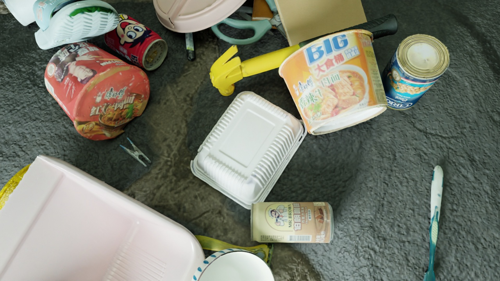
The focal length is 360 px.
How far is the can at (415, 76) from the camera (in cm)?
55.6
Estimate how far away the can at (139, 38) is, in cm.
63.1
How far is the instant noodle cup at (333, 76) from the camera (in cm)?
54.4
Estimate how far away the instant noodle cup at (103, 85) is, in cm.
57.6
